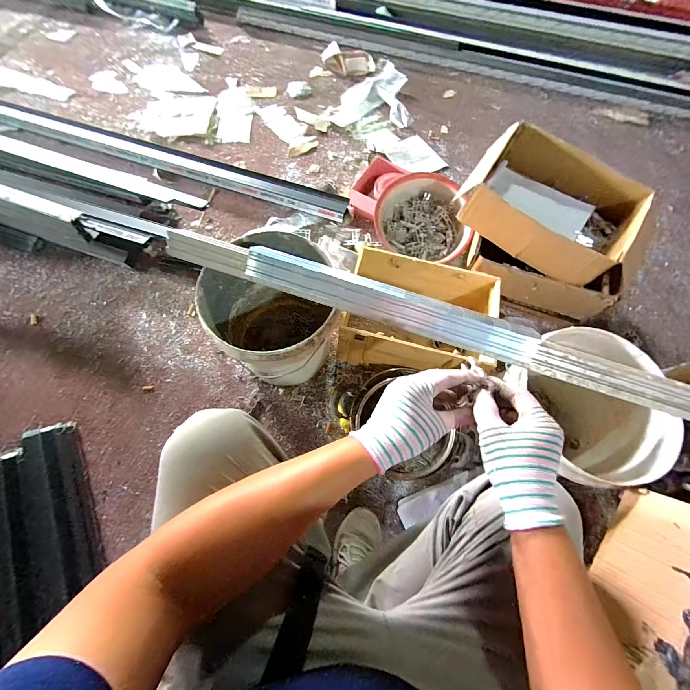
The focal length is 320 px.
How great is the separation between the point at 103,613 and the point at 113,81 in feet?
6.686

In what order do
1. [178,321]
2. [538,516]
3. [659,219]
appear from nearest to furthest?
1. [538,516]
2. [178,321]
3. [659,219]

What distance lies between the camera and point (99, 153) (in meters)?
1.225

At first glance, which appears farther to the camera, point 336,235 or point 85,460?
point 336,235

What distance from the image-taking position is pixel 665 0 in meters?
1.557

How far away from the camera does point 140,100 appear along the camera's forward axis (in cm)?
138.7

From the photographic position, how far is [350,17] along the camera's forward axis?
1649 millimetres

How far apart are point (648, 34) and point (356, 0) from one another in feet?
5.085

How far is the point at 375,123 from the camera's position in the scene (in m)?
1.398

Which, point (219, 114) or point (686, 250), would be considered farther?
point (219, 114)

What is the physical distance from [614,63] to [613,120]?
2.130 ft

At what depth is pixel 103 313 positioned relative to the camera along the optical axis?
982mm

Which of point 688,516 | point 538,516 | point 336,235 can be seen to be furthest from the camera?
point 336,235

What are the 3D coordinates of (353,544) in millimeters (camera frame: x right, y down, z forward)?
(19, 451, 713)

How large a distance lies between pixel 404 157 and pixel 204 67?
111.3 centimetres

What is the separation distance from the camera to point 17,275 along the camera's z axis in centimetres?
107.0

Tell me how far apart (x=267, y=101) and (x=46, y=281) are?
3.793ft

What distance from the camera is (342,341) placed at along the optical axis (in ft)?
2.611

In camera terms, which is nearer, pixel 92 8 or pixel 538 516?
pixel 538 516

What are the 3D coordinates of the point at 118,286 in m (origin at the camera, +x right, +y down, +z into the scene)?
(-0.736, -0.190, 1.025)

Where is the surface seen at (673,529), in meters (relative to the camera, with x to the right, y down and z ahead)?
(0.495, 0.278, 0.476)

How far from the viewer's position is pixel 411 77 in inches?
57.92

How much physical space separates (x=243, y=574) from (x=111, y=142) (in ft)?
4.747
